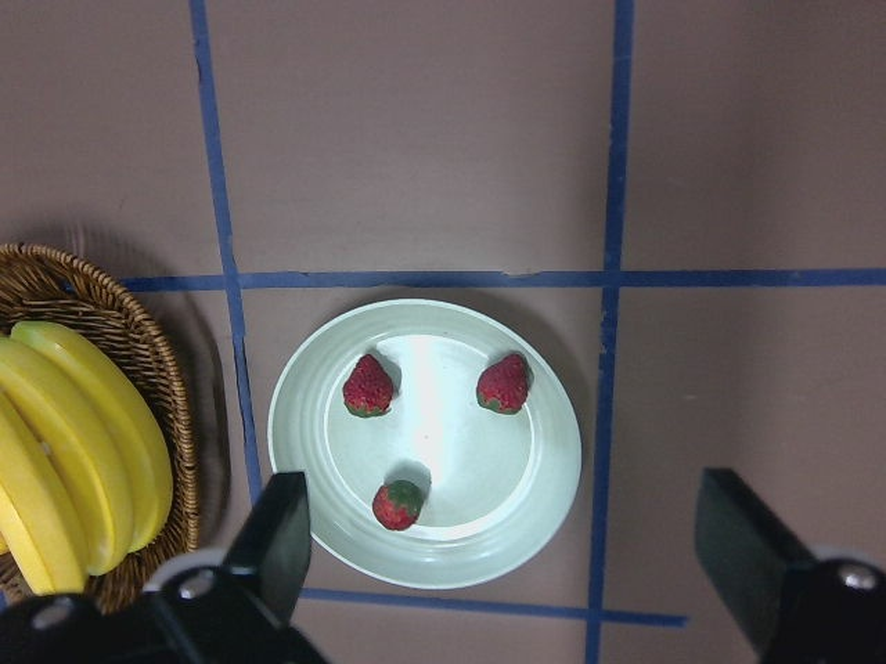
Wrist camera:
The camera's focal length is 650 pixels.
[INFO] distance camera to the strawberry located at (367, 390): 39 cm
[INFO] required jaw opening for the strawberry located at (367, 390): 3 cm
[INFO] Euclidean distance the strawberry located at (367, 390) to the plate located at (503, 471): 10 cm
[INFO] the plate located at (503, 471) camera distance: 41 cm
